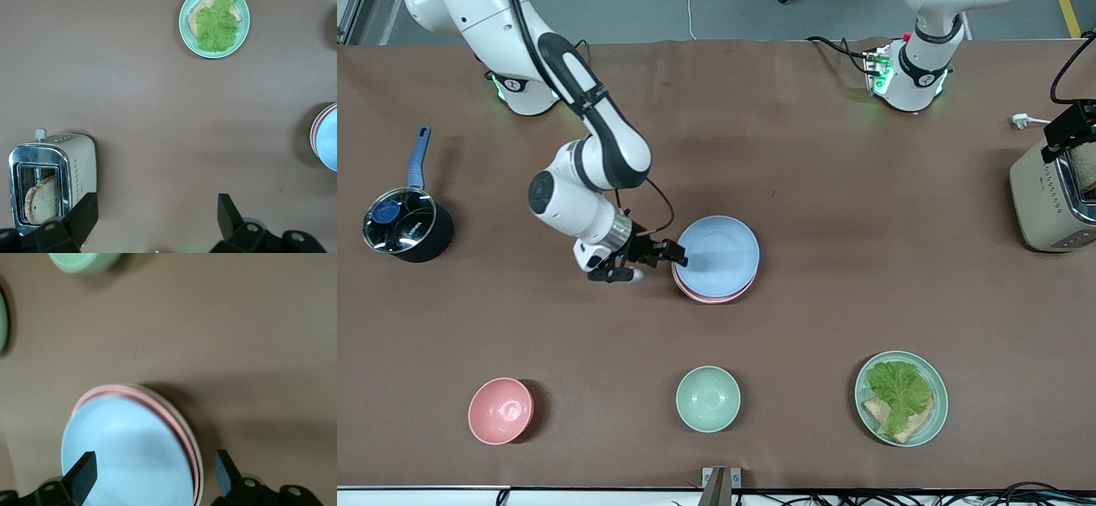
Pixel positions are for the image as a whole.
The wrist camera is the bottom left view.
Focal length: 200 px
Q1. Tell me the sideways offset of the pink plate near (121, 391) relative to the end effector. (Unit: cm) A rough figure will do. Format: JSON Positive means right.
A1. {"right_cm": -4}

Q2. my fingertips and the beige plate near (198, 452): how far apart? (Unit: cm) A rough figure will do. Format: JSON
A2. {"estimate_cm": 8}

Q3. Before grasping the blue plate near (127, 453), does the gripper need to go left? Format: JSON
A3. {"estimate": true}

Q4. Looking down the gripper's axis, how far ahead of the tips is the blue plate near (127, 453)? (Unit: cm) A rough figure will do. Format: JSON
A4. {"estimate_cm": 10}

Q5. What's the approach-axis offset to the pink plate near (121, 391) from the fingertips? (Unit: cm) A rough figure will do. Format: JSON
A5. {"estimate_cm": 8}

